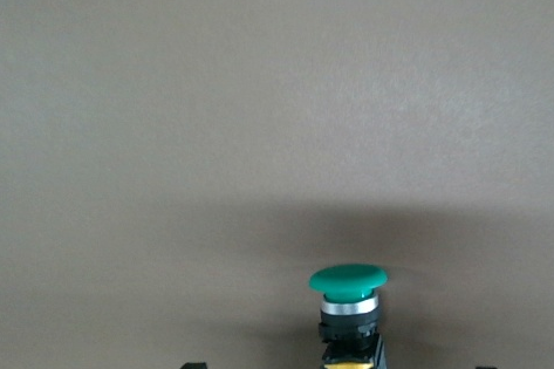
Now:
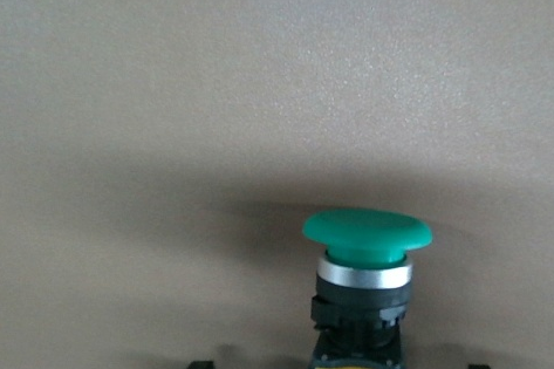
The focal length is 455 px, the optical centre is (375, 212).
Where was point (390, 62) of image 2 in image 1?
[352, 172]
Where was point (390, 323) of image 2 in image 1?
[366, 334]
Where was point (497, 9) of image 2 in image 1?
[413, 132]
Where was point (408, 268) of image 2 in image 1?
[375, 299]
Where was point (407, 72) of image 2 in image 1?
[363, 177]
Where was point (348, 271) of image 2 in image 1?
[337, 305]
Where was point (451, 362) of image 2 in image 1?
[418, 357]
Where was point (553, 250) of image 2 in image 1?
[474, 276]
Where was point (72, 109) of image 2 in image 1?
[167, 224]
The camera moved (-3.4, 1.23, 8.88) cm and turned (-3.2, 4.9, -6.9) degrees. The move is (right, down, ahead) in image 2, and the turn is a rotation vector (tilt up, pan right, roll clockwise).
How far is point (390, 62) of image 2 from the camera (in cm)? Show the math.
Same point in image 1: (352, 172)
Lens distortion: small
With the camera's turn undone = (352, 172) rotated by (3.2, -4.9, 6.9) degrees = (319, 141)
Parallax in y = 141 − 62 = 79 px
Pixels from centre = 141 − 212 = -71 px
Depth = (focal length × move down − pixels from centre × move ahead) ÷ parallax = (455 × 1.23 − (-71) × 8.88) ÷ 79 = (559.65 − (-630.48)) ÷ 79 = 1190.13 ÷ 79 = 15.1 cm
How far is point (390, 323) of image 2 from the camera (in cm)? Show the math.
Same point in image 1: (366, 334)
Lens distortion: small
With the camera's turn undone = (366, 334) rotated by (3.2, -4.9, 6.9) degrees = (314, 304)
Parallax in x = 314 − 390 = -76 px
Pixels from centre = 314 − 375 = -61 px
Depth = (focal length × move right − pixels from centre × move ahead) ÷ parallax = (455 × (-3.4) − (-61) × 8.88) ÷ (-76) = (-1547 − (-541.68)) ÷ (-76) = -1005.32 ÷ (-76) = 13.2 cm
